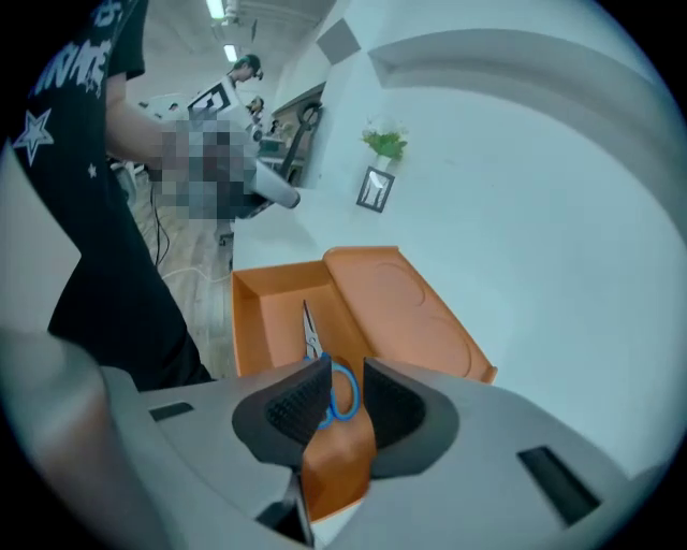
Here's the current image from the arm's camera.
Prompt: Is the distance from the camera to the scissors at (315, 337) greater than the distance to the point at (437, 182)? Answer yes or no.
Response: No.

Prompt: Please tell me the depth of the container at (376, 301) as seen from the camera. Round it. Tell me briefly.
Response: It's 24 centimeters away.

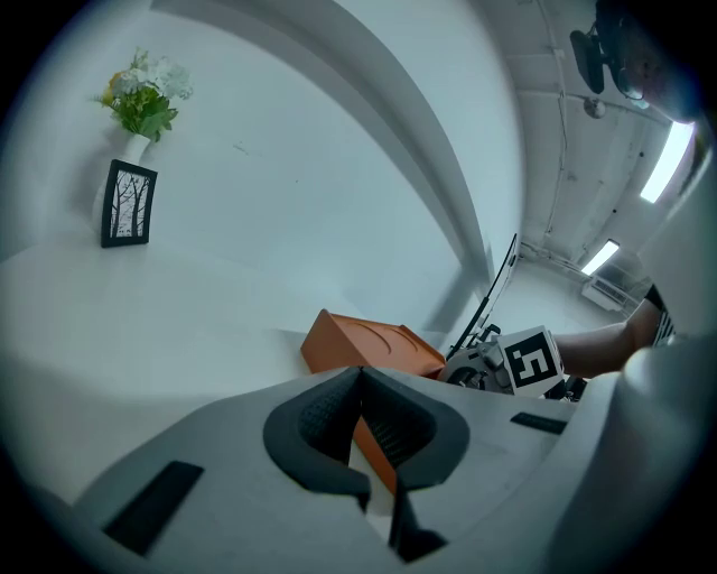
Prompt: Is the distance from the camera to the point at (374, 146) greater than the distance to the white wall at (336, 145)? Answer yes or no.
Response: Yes.

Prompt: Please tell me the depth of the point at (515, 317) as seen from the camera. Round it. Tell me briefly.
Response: It's 363 centimeters away.

